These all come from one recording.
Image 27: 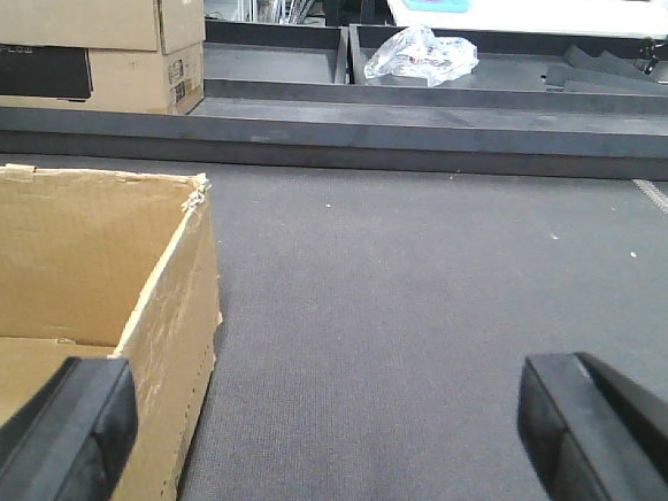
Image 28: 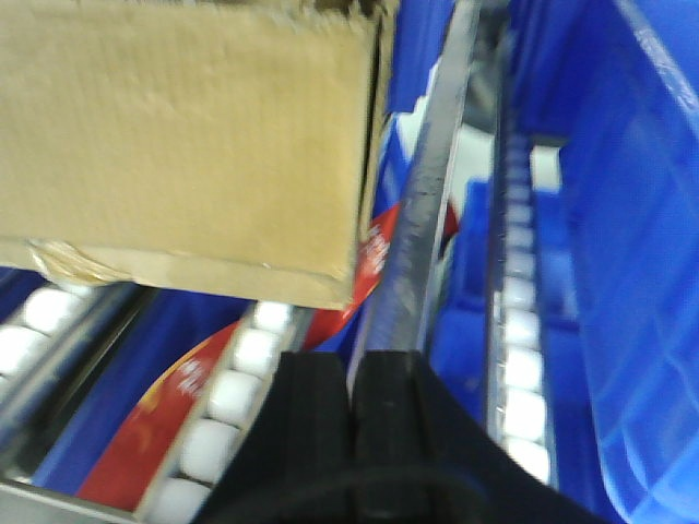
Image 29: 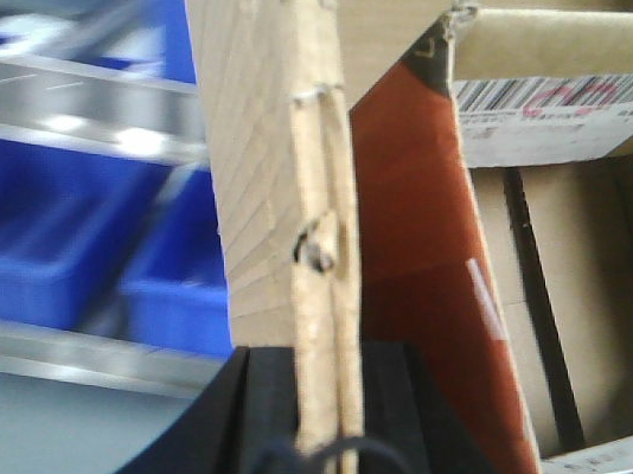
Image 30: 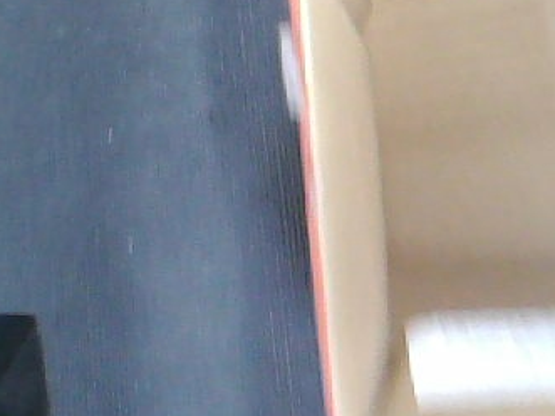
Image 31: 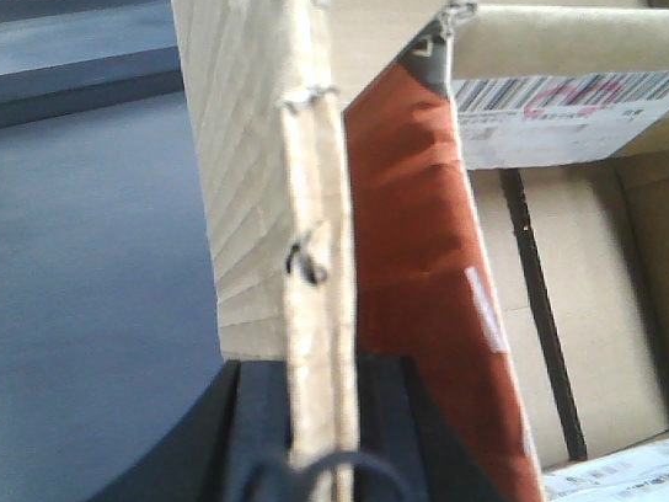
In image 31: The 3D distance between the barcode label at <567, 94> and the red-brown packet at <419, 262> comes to 0.114 metres.
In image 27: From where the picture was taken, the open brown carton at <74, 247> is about 0.470 metres away.
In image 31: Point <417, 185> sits 0.150 metres from the camera.
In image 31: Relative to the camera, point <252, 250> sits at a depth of 0.126 metres.
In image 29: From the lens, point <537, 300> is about 0.302 metres away.
